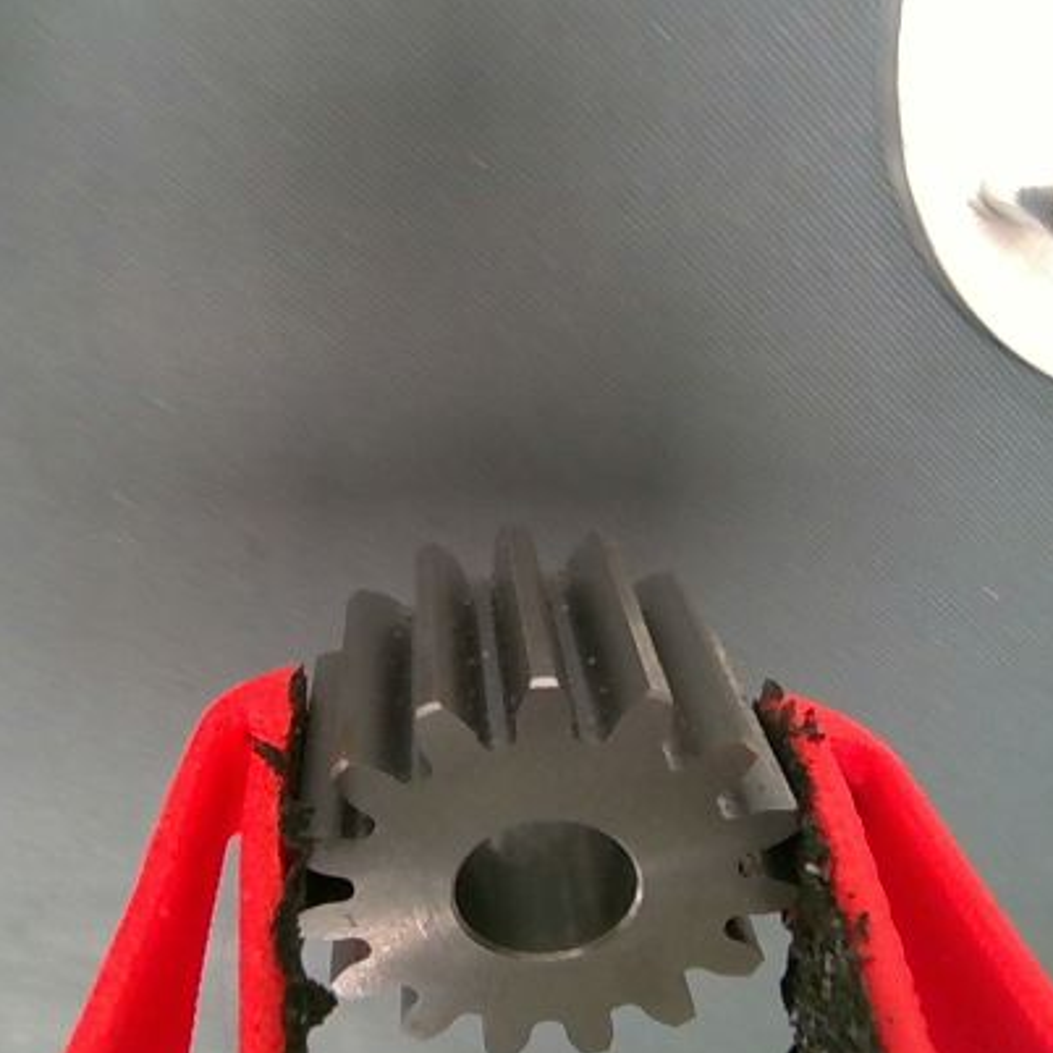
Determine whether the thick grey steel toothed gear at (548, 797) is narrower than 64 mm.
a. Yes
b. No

a.

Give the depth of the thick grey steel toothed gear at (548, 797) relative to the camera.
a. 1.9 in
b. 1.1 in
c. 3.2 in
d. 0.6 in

c.

